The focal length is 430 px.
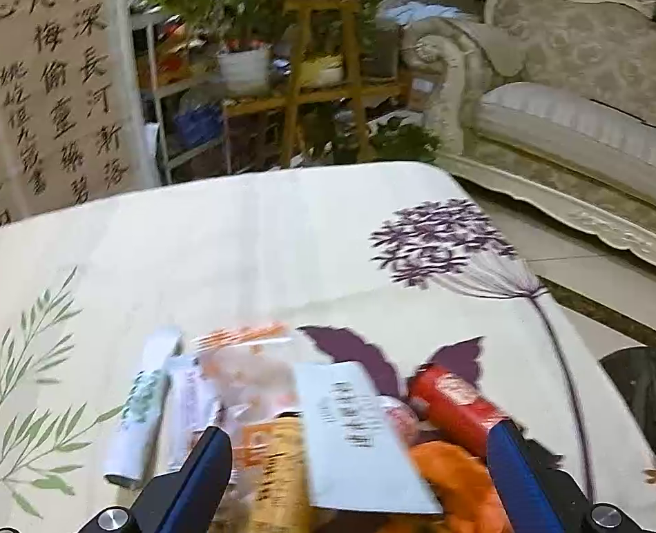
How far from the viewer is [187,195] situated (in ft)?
1.20

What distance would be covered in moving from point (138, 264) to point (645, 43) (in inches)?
83.70

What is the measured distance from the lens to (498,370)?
0.20 m

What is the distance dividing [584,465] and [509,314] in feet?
0.34

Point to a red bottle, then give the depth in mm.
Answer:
[454,406], 165 mm

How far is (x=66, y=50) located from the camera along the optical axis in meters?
0.71

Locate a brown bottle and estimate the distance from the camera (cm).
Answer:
[274, 482], 13.7 cm

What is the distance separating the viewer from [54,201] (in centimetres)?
82.8

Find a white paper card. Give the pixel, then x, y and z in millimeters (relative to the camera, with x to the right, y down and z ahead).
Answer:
[360,441], at (10, 55, 126)

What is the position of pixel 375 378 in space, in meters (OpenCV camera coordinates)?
(0.024, 0.056, 0.204)

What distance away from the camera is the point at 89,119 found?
82.9 cm

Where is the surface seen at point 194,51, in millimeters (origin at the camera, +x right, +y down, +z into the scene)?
(-444, -720, 1225)

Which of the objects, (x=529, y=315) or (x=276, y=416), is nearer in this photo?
(x=276, y=416)

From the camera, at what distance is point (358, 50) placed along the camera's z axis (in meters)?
1.14

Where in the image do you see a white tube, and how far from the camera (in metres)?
(143, 413), 0.176 metres

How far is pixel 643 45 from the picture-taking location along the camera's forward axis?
52.14 inches

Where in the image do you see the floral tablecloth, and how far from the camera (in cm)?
[8,289], 27.3 cm

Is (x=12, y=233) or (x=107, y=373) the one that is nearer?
(x=107, y=373)

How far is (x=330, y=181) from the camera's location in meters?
0.38

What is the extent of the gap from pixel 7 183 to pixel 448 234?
0.89 metres

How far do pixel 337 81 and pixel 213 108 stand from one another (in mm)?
453

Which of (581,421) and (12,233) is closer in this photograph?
(581,421)
